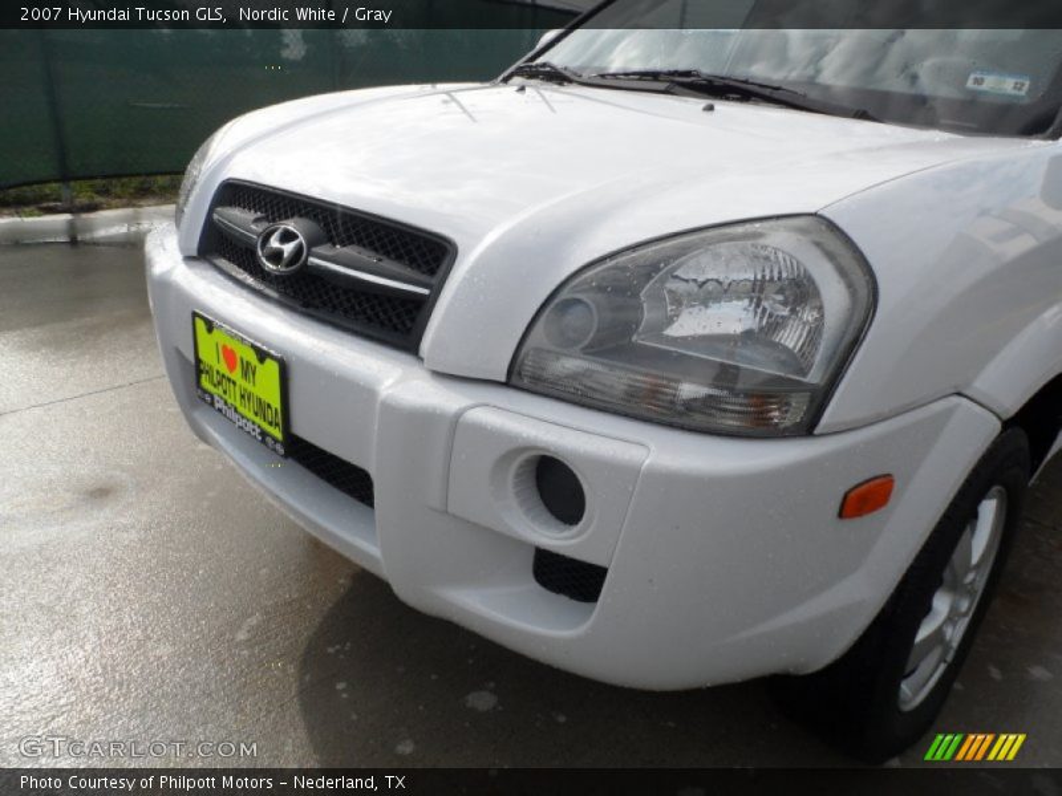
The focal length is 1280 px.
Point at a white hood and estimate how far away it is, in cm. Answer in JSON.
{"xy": [562, 183], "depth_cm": 185.4}
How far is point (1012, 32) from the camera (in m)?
2.222
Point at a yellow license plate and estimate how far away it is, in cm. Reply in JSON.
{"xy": [242, 381], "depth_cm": 199.8}
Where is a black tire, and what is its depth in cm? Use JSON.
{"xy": [894, 630], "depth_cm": 184.1}
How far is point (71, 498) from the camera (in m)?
2.700
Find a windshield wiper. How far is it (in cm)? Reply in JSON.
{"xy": [738, 90], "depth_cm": 235.7}
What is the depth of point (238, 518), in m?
2.655
